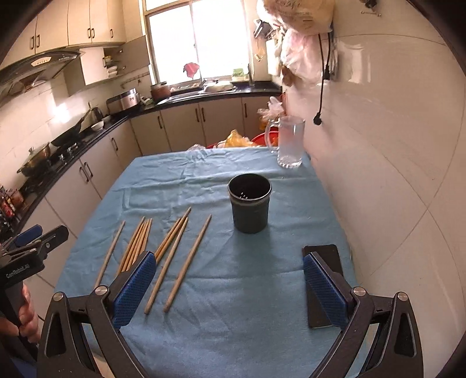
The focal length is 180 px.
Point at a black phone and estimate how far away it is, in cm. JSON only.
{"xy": [317, 319], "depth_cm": 21.2}
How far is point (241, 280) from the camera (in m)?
0.291
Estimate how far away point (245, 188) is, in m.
0.365
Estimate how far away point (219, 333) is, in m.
0.223
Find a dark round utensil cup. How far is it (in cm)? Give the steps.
Position in the image: (250, 190)
Edge pixels: (249, 173), (249, 233)
Size in the image = 233 - 173 = 60 px
Physical size: about 12.1 cm
Distance = focal length * physical size / size in the image = 180 * 12.1 / 60 = 36.3 cm
